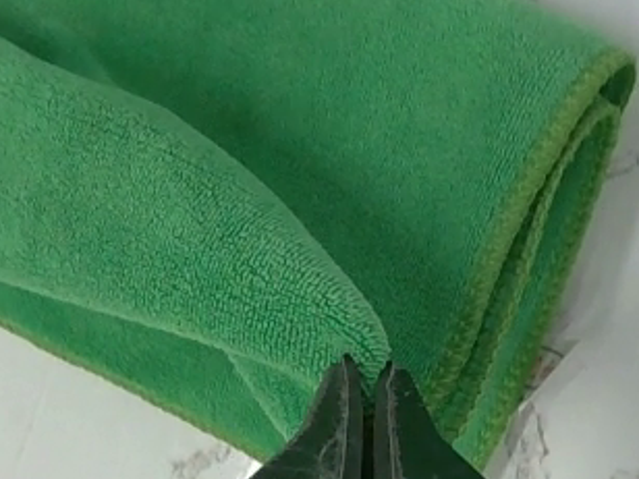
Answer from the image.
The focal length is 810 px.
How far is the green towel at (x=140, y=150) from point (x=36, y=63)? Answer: 45 mm
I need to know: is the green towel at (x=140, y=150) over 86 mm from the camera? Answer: yes
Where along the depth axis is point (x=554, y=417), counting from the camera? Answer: 205 mm
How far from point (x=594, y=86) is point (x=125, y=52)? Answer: 126 mm
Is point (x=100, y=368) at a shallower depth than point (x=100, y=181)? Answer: no
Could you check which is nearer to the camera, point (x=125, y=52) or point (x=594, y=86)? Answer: point (x=594, y=86)
